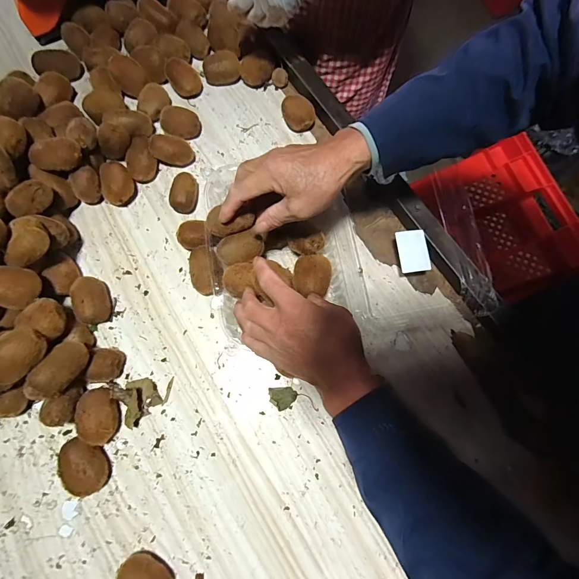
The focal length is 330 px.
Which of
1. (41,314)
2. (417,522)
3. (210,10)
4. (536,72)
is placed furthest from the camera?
(210,10)

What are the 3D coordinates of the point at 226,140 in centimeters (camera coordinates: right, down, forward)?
(-10.5, -24.8, 55.4)

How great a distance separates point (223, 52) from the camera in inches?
21.80

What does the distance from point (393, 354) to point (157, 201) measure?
0.42 m

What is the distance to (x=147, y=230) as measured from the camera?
50.7 centimetres

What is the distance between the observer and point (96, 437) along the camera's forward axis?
401 mm

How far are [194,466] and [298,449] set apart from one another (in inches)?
5.22

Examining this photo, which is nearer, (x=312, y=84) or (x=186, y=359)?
(x=186, y=359)

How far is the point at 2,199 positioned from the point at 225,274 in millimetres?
312

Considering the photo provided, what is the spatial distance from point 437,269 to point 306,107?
1.080 feet

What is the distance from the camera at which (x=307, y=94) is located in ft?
1.78

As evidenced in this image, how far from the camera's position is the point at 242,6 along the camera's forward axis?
0.45 m

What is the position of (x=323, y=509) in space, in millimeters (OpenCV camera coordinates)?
(42, 273, 412)

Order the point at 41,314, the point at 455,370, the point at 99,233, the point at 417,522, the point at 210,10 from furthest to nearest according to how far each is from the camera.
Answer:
1. the point at 210,10
2. the point at 99,233
3. the point at 455,370
4. the point at 41,314
5. the point at 417,522

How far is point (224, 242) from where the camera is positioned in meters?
0.42

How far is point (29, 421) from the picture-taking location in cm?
43.8

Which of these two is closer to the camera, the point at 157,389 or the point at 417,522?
the point at 417,522

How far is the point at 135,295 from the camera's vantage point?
1.572 ft

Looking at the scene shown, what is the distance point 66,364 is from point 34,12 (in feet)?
1.99

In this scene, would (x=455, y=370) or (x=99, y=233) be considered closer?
(x=455, y=370)

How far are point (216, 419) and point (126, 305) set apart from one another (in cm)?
20.6

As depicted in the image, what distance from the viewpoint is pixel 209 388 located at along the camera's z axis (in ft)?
1.46

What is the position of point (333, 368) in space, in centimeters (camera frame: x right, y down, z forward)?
(3.9, 7.1, 29.8)
